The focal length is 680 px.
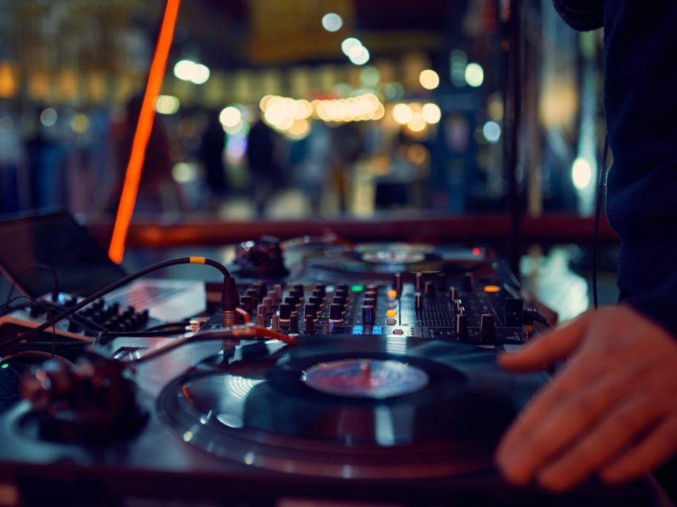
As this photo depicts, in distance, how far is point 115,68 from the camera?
24.9 ft

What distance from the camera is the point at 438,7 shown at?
11970mm

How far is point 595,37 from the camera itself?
4.39 metres

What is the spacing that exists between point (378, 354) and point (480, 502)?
0.25 metres

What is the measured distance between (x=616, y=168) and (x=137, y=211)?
4.95 metres

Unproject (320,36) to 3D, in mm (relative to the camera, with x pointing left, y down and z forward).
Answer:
(174, -2156, 6709)

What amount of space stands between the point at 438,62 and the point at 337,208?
17.9 feet

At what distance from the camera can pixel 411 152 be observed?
13.0 metres

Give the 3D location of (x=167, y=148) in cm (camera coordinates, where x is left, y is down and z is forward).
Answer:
(125, -77, 494)

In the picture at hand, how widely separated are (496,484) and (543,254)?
6.83 ft

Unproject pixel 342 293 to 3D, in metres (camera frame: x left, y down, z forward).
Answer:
(-0.01, 0.06, 0.98)

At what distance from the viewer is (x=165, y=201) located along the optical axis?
689 centimetres

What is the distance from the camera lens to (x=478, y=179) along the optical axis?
8250 mm

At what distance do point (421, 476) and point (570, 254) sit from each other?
7.31 ft

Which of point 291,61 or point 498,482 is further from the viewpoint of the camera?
point 291,61

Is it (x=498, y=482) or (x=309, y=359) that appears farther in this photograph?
(x=309, y=359)

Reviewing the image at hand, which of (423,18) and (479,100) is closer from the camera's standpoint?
(479,100)

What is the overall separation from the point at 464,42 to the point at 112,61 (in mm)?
5079

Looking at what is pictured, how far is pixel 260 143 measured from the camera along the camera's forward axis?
946cm

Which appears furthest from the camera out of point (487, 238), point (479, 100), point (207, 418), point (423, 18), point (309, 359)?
point (423, 18)

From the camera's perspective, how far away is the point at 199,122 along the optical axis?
51.8 ft

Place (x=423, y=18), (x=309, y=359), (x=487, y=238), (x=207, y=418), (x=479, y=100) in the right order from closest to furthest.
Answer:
(x=207, y=418), (x=309, y=359), (x=487, y=238), (x=479, y=100), (x=423, y=18)

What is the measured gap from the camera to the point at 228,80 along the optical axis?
15.7 meters
